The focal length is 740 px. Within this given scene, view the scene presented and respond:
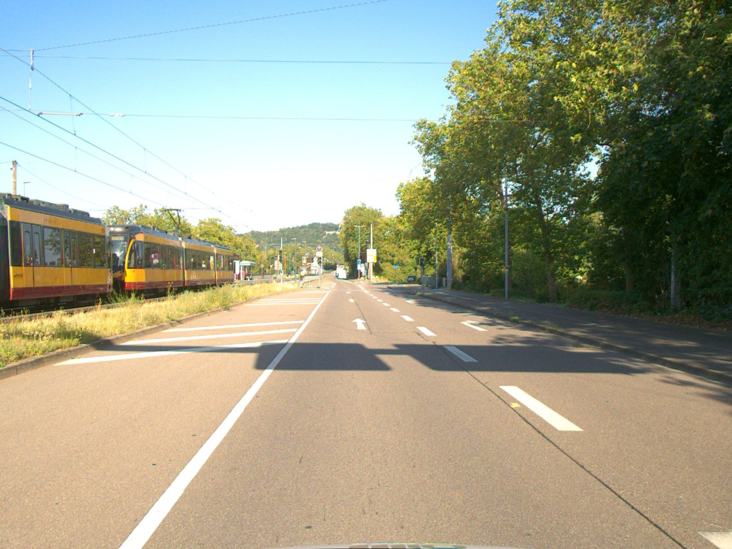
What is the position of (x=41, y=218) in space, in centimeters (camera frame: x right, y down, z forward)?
(-1138, -187, 2592)

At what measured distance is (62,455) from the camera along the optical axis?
598 centimetres

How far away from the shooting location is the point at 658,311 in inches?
921

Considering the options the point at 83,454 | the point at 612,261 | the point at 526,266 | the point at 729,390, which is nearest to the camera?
the point at 83,454

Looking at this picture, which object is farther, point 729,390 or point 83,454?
point 729,390

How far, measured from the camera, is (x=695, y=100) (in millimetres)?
15600

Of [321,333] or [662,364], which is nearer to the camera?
[662,364]

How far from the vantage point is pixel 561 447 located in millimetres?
6638

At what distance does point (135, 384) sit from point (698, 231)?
16.1 m

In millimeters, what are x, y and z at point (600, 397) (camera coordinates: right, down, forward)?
(2999, 1503, 9444)

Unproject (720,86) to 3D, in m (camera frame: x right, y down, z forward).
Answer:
(7.15, -3.61, 14.84)

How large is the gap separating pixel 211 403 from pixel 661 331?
13975mm

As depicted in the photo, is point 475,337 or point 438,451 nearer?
point 438,451

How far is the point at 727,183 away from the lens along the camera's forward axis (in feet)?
52.4

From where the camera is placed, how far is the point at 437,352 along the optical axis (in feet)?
49.1

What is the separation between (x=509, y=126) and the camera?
2626cm

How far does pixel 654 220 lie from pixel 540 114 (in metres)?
6.49

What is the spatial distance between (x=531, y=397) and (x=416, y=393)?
147 centimetres

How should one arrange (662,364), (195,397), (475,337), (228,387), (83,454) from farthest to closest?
(475,337) > (662,364) > (228,387) > (195,397) > (83,454)

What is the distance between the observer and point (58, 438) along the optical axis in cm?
661

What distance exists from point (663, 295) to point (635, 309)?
3.28ft

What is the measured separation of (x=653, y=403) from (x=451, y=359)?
193 inches

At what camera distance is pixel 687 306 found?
22156 millimetres
